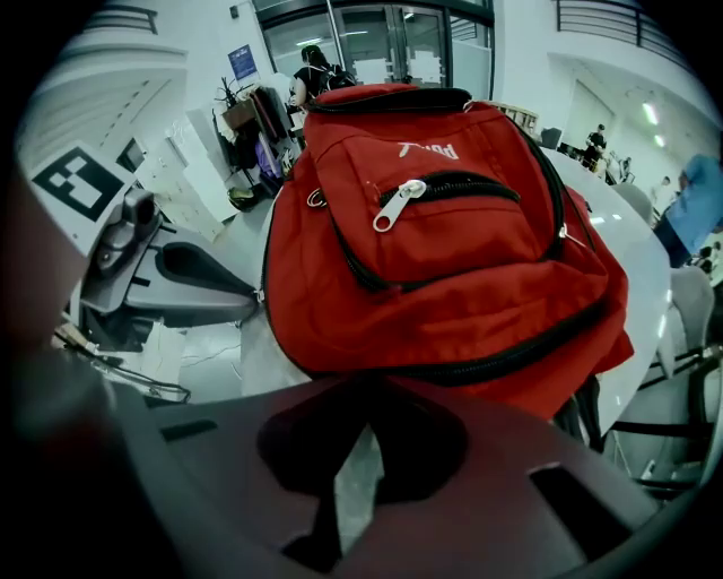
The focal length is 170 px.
| distance from camera to the spot at pixel x=253, y=172 | 177 centimeters |
| the spot at pixel x=393, y=270 range from camera | 11 centimeters |
| direct distance the spot at pixel x=252, y=336–the spot at pixel x=253, y=172 | 270 centimeters |
| depth reading for the spot at pixel x=415, y=217 | 11 centimeters |
| the spot at pixel x=382, y=283 range from camera | 11 centimeters |
| real distance the spot at pixel x=412, y=157 to the spot at pixel x=415, y=217 | 5 centimeters |
| farther object (the spot at pixel x=252, y=336 | the spot at pixel x=412, y=157) | the spot at pixel x=252, y=336 |
